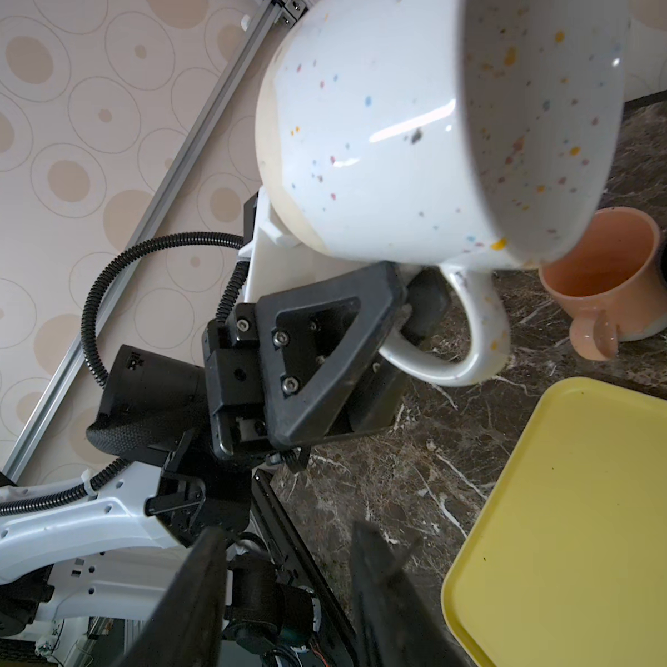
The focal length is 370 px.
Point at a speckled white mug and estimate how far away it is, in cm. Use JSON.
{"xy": [439, 112], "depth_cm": 7.5}
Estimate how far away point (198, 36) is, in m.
0.622
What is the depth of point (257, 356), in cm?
18.5
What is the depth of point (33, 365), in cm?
61.0
